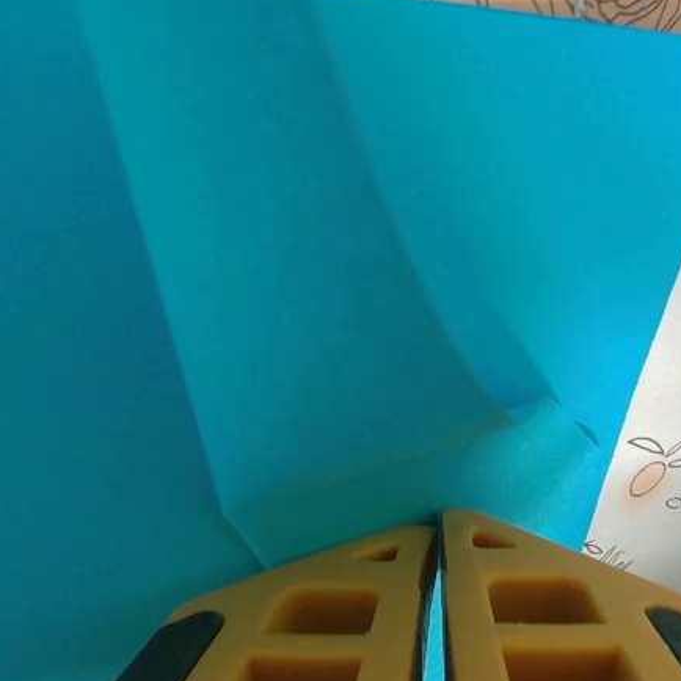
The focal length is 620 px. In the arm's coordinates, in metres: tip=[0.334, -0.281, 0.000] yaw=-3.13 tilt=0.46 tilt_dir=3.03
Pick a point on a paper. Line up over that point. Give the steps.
Paper: at (316, 250)
Where the gripper would land: (429, 542)
Error right in the image: about -0.012 m
Error up in the image: about 0.051 m
Image right, in the arm's axes = (cos(yaw), sin(yaw)) = (cos(-3.13), sin(-3.13)) = (-1.000, -0.012)
Image up, in the arm's axes = (-sin(yaw), cos(yaw)) = (0.012, -1.000)
Move = error right * image right + error up * image up = -0.012 * (-1.000, -0.012) + 0.051 * (0.012, -1.000) = (0.013, -0.051) m
Target = tip + move = (0.334, -0.281) + (0.013, -0.051) = (0.347, -0.332) m
Length of the move = sqrt(0.013^2 + (-0.051)^2) = 0.053 m
Lined up before the move (within 0.02 m)? 0.053 >= 0.02, so no
